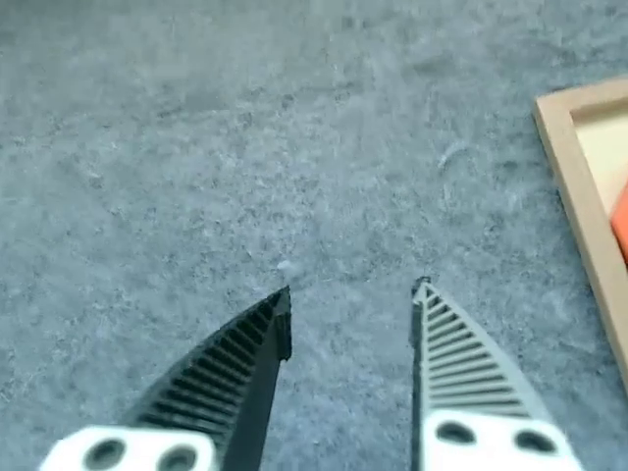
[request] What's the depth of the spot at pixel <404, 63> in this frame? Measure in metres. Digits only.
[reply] 0.206
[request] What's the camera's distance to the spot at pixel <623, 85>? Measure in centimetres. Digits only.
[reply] 17.0
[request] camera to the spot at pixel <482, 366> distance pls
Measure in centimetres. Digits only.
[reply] 9.2
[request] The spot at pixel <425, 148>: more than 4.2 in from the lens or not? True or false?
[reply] true
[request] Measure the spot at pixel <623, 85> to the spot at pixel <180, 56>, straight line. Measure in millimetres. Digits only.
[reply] 209
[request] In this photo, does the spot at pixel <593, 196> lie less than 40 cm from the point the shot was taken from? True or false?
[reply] true
